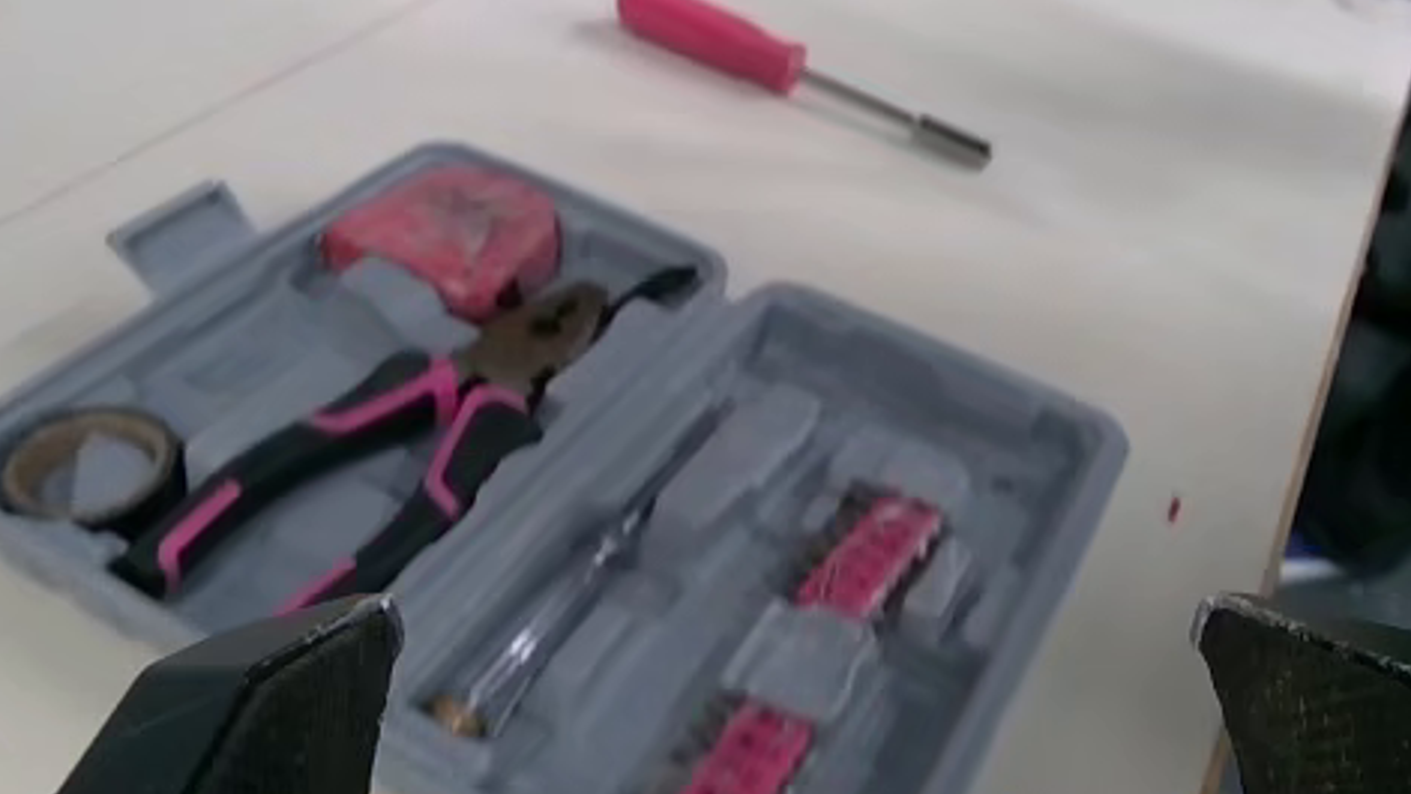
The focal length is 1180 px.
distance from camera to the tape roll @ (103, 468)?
It's about 280 mm away.

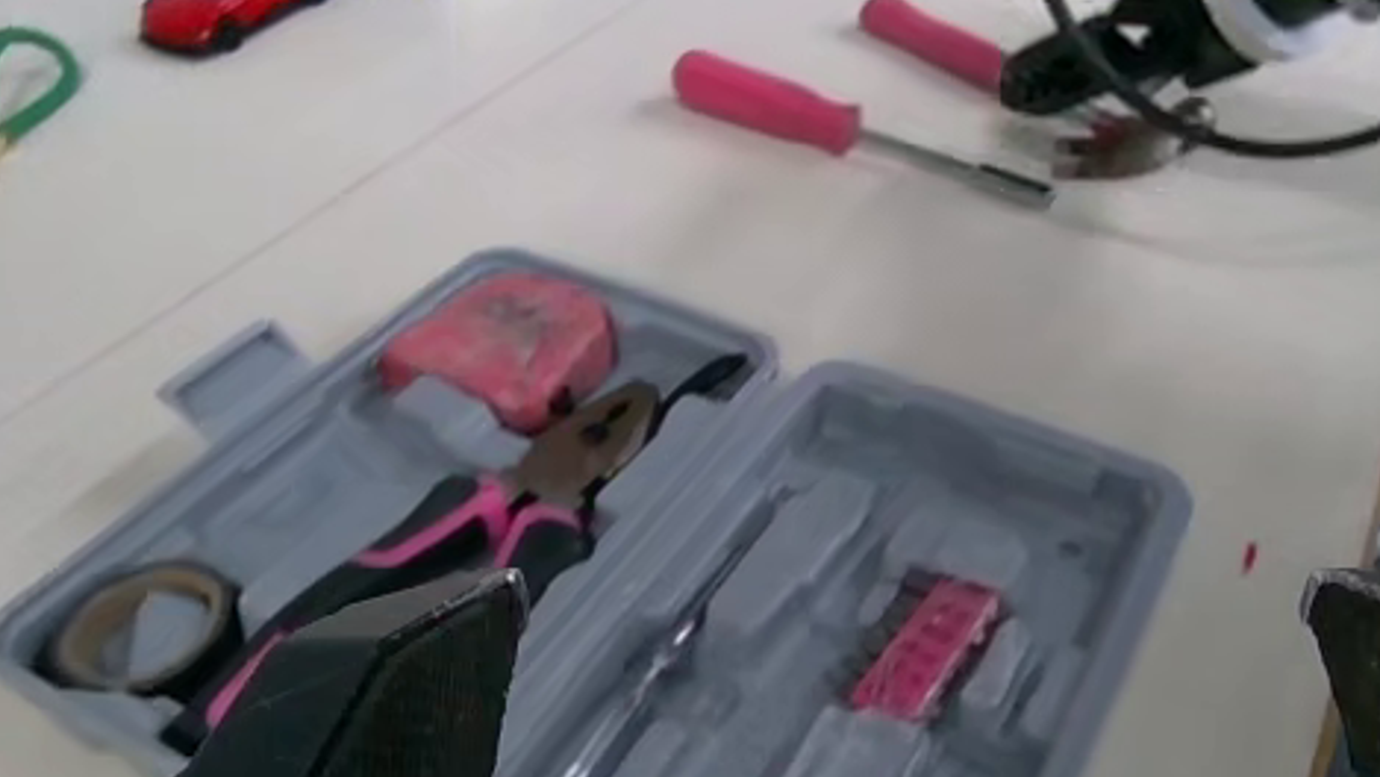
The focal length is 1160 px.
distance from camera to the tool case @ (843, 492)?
It's about 315 mm away.

